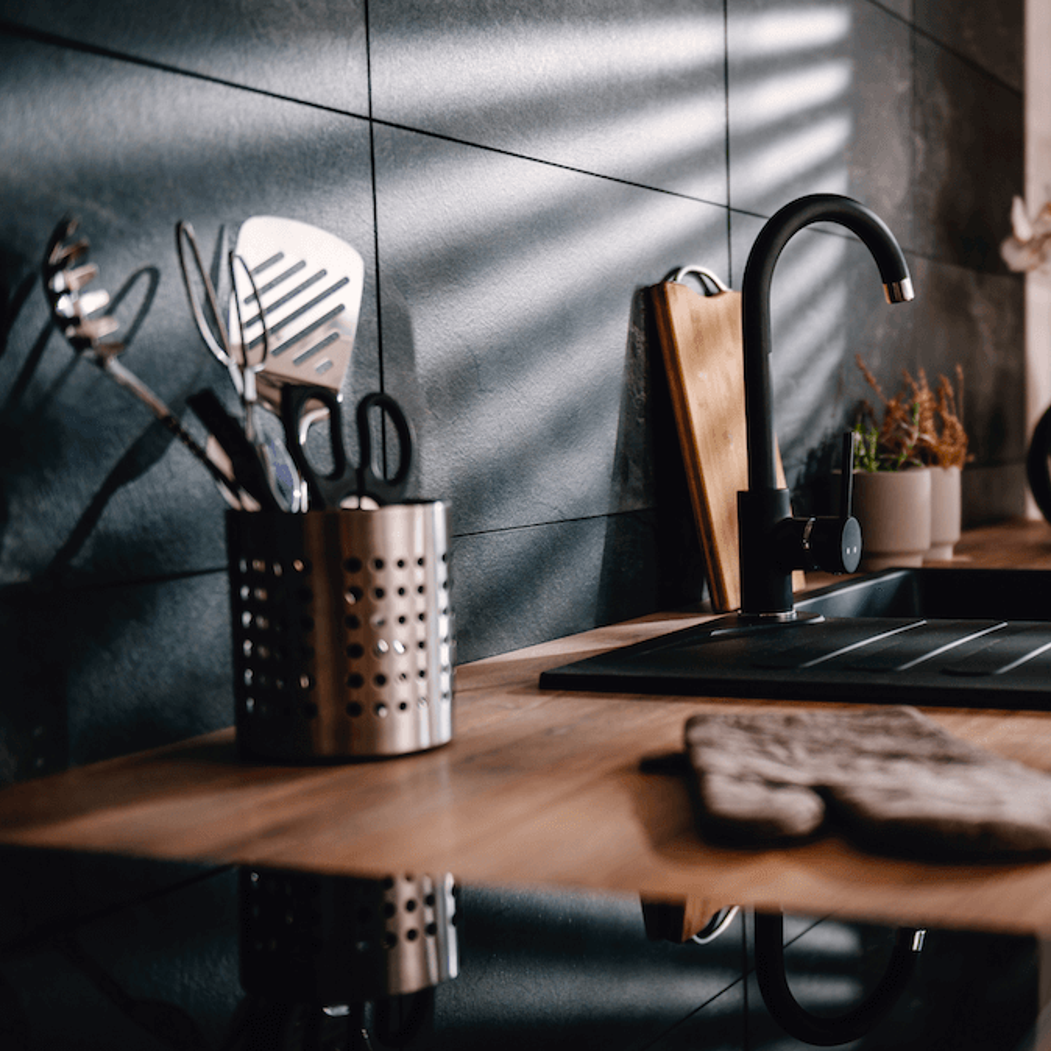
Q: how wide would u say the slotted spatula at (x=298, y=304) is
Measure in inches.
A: 3.5in or so.
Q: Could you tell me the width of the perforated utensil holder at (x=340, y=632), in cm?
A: Around 13.1cm, I'd say.
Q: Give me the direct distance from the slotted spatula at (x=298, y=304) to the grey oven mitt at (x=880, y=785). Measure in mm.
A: roughly 542mm
